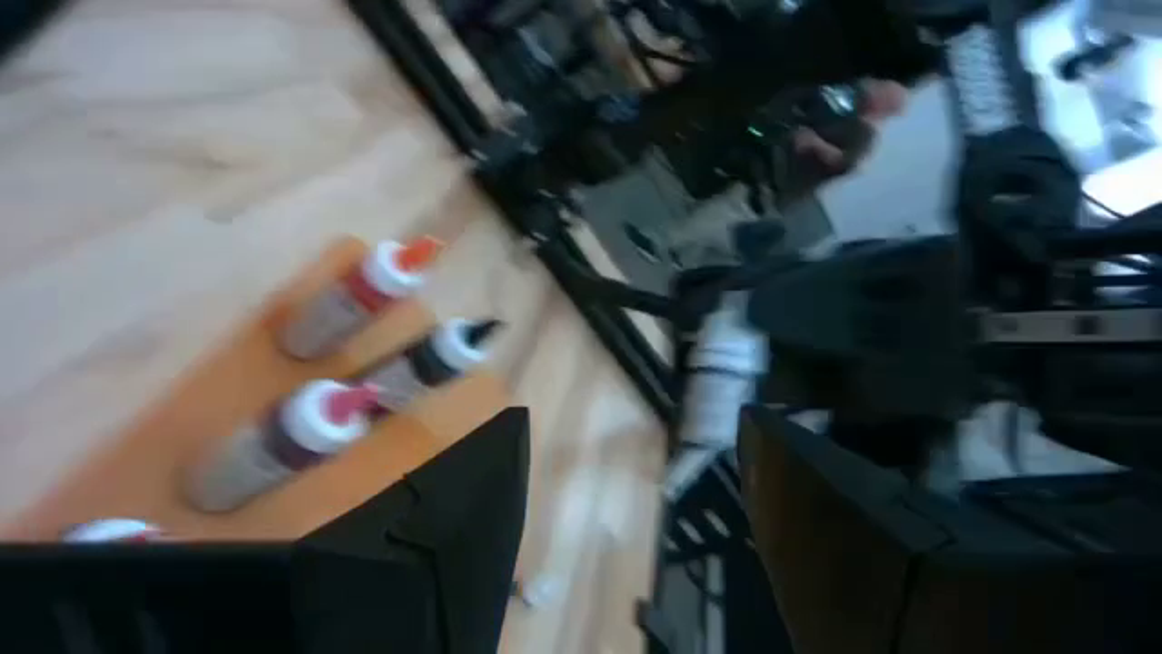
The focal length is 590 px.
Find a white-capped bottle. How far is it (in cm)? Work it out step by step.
Position in the image: (316, 424)
Edges: (266, 421), (300, 470)
Size in pixels = sqrt((300 - 266)^2 + (470 - 421)^2) = 60 px
Physical size ≈ 2.5 cm
Depth = focal length * physical size / size in pixels = 590 * 2.5 / 60 = 24.6 cm
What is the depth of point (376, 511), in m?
0.066
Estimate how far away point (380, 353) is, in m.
0.415
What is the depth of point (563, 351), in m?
0.640
